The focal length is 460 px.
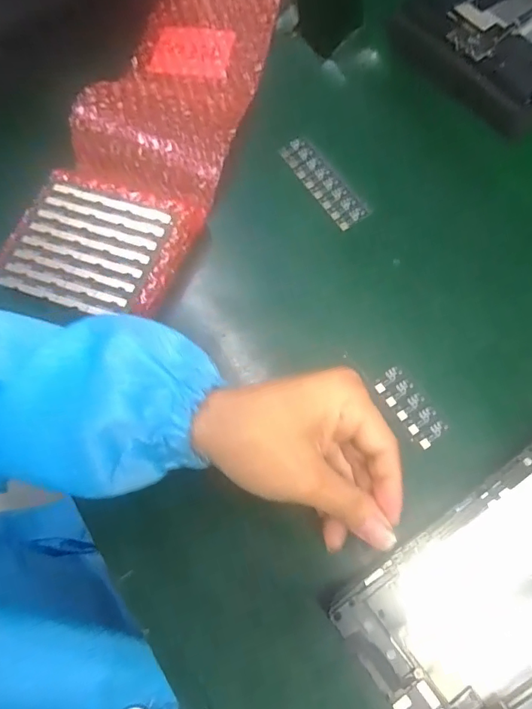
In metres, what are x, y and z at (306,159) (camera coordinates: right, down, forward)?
(0.037, -0.150, 0.401)

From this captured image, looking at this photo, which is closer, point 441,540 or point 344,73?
point 441,540

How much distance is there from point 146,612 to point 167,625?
15 millimetres

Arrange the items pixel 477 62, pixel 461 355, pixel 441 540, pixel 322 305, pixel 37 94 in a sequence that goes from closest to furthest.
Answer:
pixel 441 540
pixel 461 355
pixel 322 305
pixel 477 62
pixel 37 94

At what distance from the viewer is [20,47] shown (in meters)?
0.465

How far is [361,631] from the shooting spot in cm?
22.2

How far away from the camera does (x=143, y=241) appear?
37.1cm

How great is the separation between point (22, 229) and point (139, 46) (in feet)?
0.716

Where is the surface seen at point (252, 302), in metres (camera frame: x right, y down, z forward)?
(-0.006, -0.034, 0.355)

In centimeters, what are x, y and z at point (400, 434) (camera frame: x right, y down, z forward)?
(9.0, 5.4, 29.2)

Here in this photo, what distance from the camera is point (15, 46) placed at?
0.464m

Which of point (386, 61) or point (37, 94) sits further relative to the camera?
point (37, 94)

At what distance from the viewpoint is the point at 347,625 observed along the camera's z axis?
22.4 cm

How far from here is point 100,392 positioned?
0.219 meters

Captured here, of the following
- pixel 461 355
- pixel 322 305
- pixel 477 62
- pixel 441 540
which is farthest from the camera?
pixel 477 62

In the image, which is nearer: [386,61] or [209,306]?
[209,306]

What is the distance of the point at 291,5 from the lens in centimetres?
46.2

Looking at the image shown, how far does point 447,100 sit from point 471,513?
0.325 m

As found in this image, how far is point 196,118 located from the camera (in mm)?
414

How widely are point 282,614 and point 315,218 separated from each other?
0.284m

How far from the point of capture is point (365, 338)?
1.101 feet

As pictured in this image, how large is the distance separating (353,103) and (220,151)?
0.392 feet

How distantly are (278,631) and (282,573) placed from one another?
0.034 m
